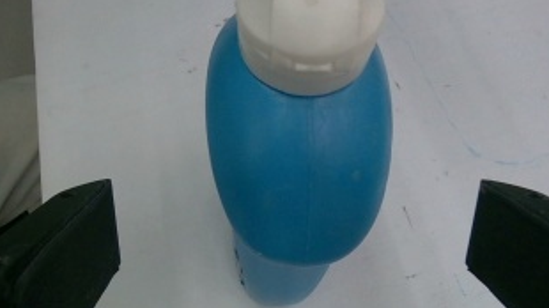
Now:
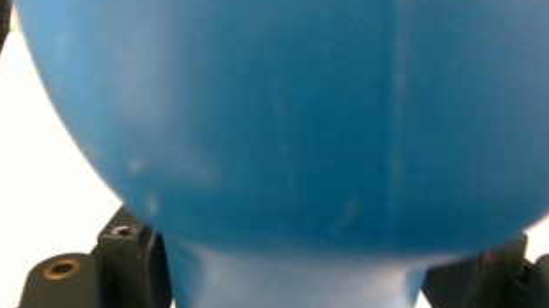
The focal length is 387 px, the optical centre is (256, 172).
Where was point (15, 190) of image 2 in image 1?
[84, 121]
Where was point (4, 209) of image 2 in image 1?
[80, 137]
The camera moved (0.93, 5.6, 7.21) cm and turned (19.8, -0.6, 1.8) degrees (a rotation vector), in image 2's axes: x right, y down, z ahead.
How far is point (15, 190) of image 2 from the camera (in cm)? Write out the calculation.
Match in image 1: (84, 121)
Lens distortion: small
Without the rotation = (84, 121) rotated by (-19.8, 0.6, -1.8) degrees = (87, 262)
Disparity in x = 87 - 15 = 72 px
Pixels from centre = 87 - 256 = -169 px
Depth = (focal length × move right - pixels from centre × move ahead) / disparity = (387 × 0.93 - (-169) × 7.21) / 72 = (359.91 - (-1218.49)) / 72 = 1578.4 / 72 = 21.9 cm
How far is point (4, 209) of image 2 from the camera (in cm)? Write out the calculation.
Match in image 1: (80, 137)
Lens distortion: small
Without the rotation = (80, 137) rotated by (-19.8, 0.6, -1.8) degrees = (81, 279)
Disparity in x = 81 - 4 = 77 px
Pixels from centre = 81 - 256 = -175 px
Depth = (focal length × move right - pixels from centre × move ahead) / disparity = (387 × 0.93 - (-175) × 7.21) / 77 = (359.91 - (-1261.75)) / 77 = 1621.66 / 77 = 21.1 cm
